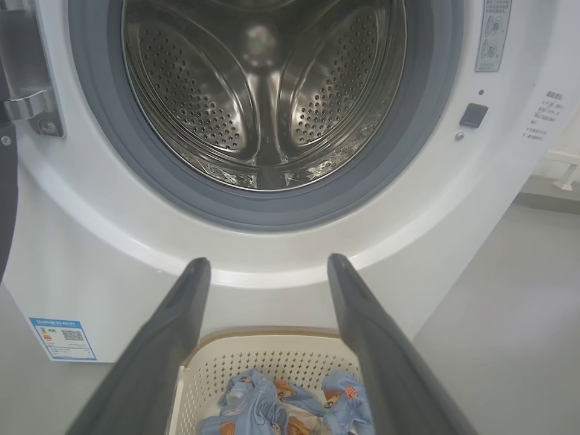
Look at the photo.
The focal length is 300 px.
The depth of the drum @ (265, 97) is 60.7 centimeters.
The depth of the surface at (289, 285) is 39.3 centimeters.
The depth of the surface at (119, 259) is 33.3 centimeters.
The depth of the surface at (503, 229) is 115.8 centimeters.
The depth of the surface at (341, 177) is 35.2 centimeters.
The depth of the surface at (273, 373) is 47.6 centimeters.
